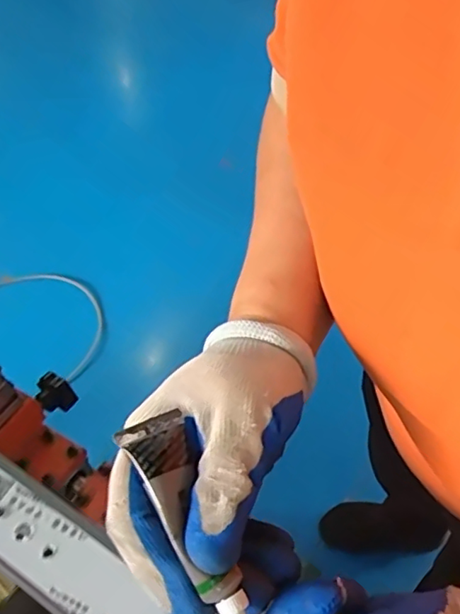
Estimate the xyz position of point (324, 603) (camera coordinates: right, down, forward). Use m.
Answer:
(0.038, 0.119, 0.216)

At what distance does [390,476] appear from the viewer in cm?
109.5

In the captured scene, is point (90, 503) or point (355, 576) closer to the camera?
point (90, 503)

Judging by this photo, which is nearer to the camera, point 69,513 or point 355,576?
point 69,513

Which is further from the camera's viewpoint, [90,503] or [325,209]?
[90,503]

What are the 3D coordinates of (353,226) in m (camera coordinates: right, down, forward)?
(0.054, -0.035, 0.249)

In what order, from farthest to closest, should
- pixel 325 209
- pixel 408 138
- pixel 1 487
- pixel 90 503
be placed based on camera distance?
pixel 90 503
pixel 1 487
pixel 325 209
pixel 408 138

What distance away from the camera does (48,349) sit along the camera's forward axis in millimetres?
1908

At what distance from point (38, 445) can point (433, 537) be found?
85.1cm

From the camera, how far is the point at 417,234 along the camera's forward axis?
225 mm

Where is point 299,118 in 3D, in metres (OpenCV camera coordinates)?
(0.031, -0.081, 0.251)

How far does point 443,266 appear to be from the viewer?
220mm

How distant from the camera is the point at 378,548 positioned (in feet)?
3.486

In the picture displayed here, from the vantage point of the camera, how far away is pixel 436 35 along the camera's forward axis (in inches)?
7.77

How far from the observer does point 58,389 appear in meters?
0.591

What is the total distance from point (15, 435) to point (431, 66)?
0.458 meters

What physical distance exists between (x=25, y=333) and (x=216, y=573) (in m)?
1.704

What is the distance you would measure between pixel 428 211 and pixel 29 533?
0.972 ft

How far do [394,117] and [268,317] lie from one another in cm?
11.4

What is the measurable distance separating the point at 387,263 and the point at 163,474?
129 millimetres

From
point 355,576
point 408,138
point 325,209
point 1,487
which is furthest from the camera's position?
point 355,576

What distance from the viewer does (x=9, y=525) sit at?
0.351 meters

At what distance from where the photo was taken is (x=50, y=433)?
0.543m
